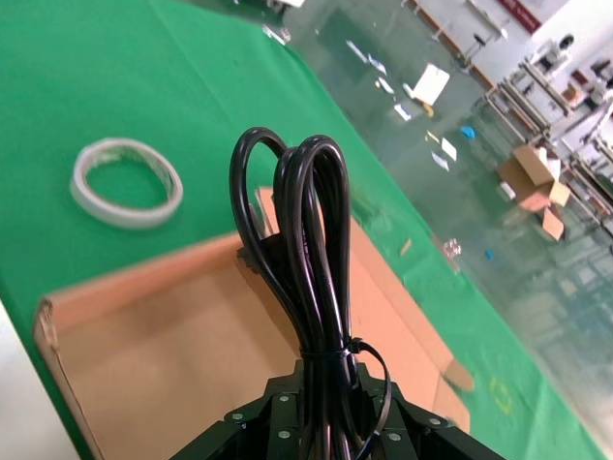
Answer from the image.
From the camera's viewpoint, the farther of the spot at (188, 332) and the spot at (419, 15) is the spot at (419, 15).
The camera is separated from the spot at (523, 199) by 3.71 m.
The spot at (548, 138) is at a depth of 5.73 m.
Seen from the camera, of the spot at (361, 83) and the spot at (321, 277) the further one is the spot at (361, 83).
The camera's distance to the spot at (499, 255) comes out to 3.08 m.
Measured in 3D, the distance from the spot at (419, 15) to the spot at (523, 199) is 4.51 m.
